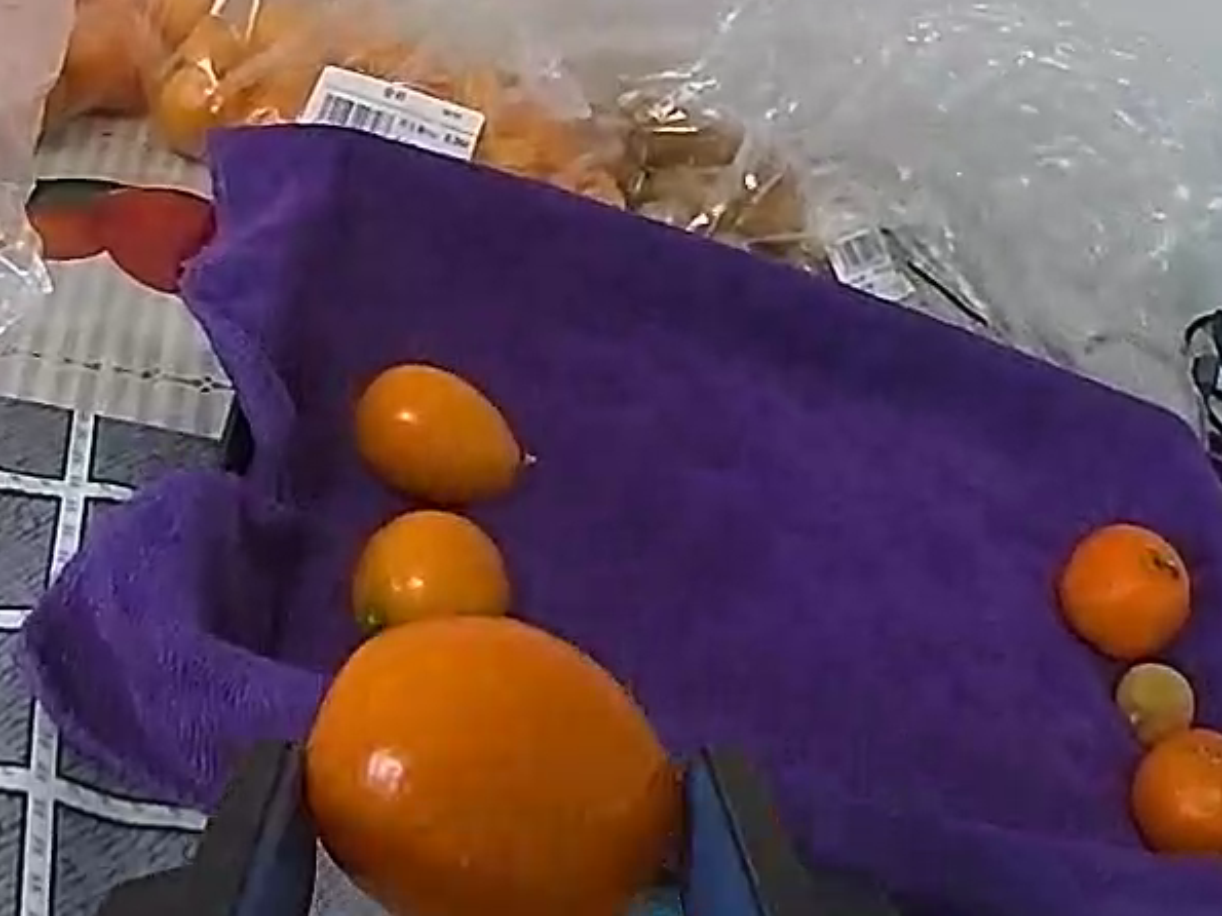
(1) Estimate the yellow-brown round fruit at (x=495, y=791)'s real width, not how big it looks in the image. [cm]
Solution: 3.4 cm
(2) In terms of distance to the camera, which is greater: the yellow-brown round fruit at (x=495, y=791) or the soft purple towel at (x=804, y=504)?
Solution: The soft purple towel
